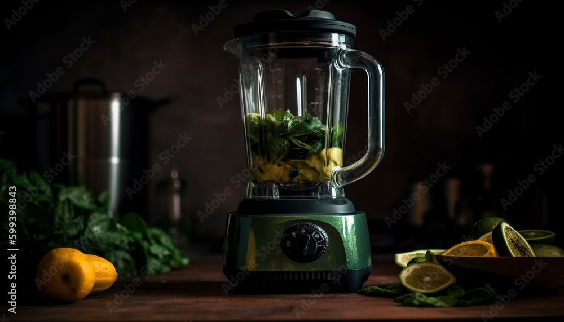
What's your best estimate of how long the lime half located at (426, 277) is?
=> 7.5 centimetres.
Which is of larger size, the black blender lid located at (294, 22) or the blender located at (300, 156)?
=> It's the blender.
Judging by the image, how wide do you think the stainless steel pot located at (95, 141) is?
=> 25.6 centimetres or so.
Give your best guess for how wide the blender located at (300, 156) is.
=> Something like 18.6 centimetres.
closer to camera: the stainless steel pot located at (95, 141) or the yellow lemon located at (65, 275)?
=> That's the yellow lemon.
Does the yellow lemon located at (65, 275) measure wider than 5 centimetres across? Yes or no?
=> yes
